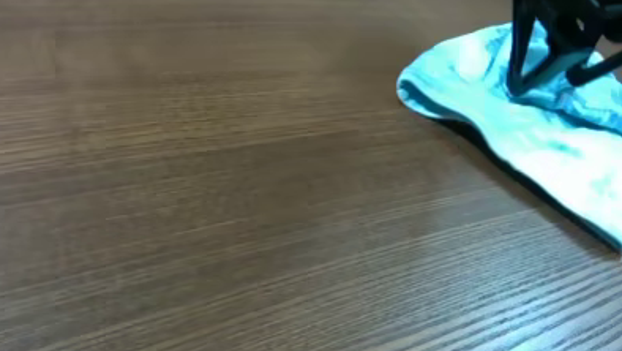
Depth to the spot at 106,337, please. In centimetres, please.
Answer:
19.3
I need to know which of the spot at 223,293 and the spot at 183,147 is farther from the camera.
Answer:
spot at 183,147
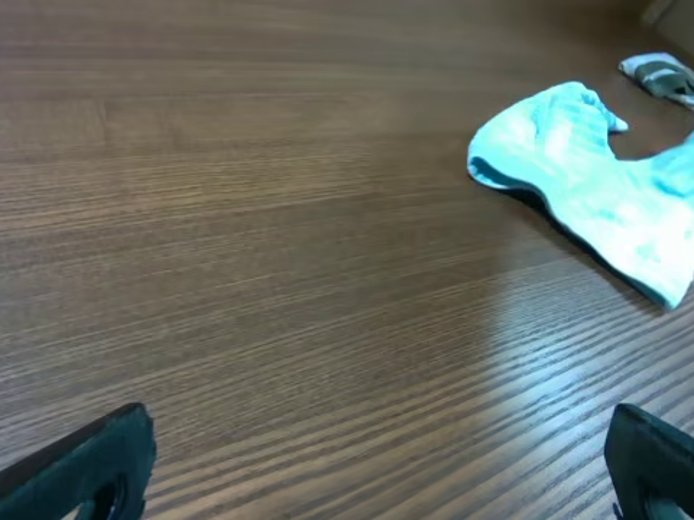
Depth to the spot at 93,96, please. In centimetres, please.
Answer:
29.3
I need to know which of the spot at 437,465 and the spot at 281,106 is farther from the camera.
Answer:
spot at 281,106
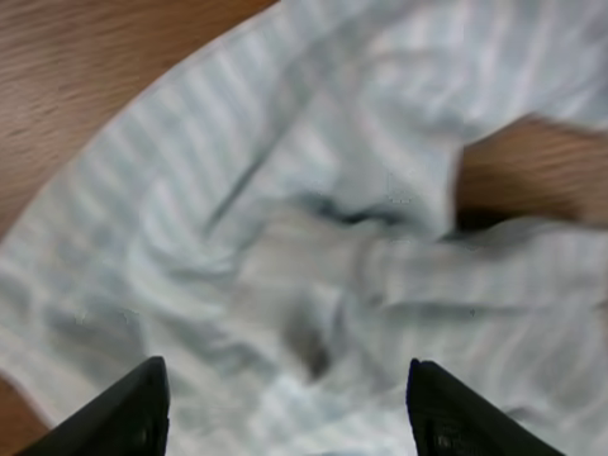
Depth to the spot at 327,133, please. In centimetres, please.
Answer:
12.8
